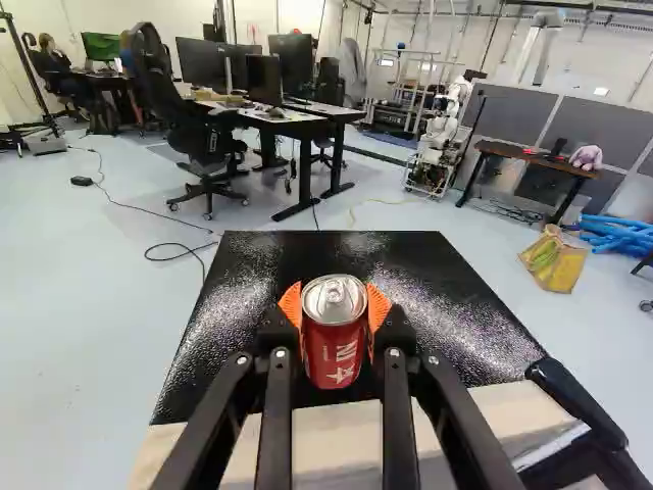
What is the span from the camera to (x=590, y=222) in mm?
2469

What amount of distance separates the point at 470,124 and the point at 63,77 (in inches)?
233.05

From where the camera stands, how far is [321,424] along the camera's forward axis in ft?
0.770

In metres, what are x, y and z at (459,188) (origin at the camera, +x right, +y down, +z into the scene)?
(1.608, -0.870, 3.179)

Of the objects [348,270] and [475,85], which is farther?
[475,85]

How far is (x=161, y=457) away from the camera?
7.89 inches

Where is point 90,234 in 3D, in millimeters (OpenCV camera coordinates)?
(-1730, -146, 1679)

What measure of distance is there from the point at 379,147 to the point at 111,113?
14.734ft

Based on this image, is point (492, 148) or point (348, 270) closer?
point (348, 270)

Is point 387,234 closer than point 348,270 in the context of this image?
No

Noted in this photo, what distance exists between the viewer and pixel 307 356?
188mm

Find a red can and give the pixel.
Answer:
[335,347]

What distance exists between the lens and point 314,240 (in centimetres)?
48.9

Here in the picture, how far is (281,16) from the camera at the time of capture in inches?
209.59

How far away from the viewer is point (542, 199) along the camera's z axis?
2.719 metres

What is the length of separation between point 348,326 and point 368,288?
0.033m

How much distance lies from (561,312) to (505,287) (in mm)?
345

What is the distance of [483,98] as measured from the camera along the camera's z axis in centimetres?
262.2
